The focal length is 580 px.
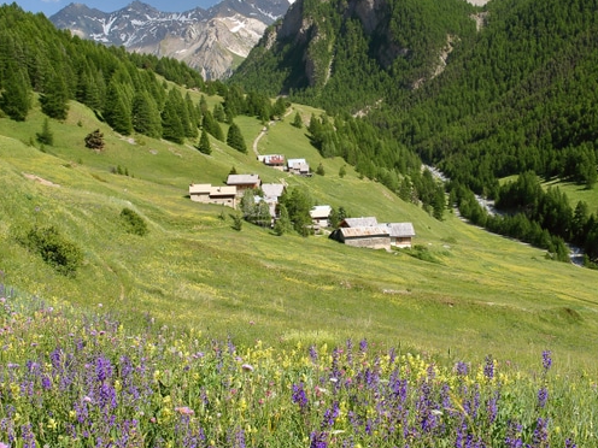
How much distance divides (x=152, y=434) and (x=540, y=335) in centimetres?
3525

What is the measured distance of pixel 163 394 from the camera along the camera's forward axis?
20.8ft

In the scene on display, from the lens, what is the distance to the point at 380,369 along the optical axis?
7515 mm

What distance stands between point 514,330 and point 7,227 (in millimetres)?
29743

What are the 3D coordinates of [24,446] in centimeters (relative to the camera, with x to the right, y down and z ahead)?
(-201, 163, 467)

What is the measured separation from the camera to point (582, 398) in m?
7.14

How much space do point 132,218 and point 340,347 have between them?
39998 mm

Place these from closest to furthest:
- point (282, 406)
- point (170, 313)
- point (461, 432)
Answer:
point (461, 432)
point (282, 406)
point (170, 313)

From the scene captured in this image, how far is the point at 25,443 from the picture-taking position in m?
4.63

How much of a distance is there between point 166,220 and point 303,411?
56998mm

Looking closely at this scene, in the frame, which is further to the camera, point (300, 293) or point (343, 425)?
point (300, 293)

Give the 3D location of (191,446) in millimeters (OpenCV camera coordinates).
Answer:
(-771, 1618, 4511)

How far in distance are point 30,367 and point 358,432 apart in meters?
3.65

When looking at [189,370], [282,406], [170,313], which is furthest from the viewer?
[170,313]

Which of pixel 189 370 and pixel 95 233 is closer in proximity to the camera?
pixel 189 370

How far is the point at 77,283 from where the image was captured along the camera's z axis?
25023mm

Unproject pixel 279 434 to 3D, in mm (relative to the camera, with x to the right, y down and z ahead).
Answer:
(-152, 1849, 5364)

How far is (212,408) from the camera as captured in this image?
5.85 meters

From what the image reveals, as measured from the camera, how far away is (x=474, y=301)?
4387 cm

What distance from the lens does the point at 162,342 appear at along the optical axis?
8.71 m

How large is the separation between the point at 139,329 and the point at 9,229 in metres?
17.2

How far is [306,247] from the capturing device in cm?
6605

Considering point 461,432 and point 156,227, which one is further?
point 156,227
